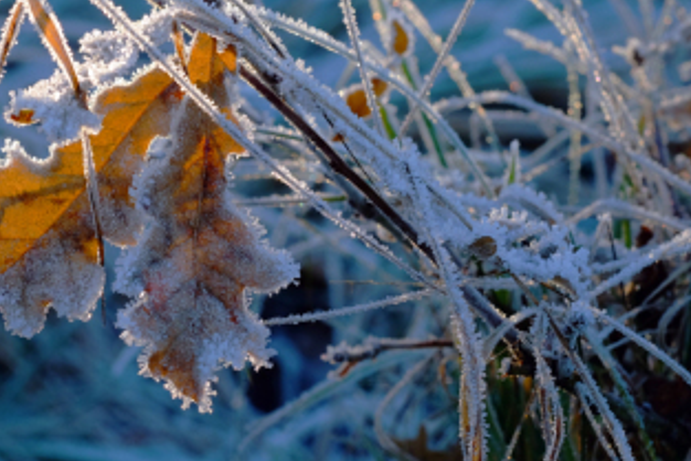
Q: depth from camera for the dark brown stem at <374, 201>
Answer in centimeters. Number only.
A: 19.5
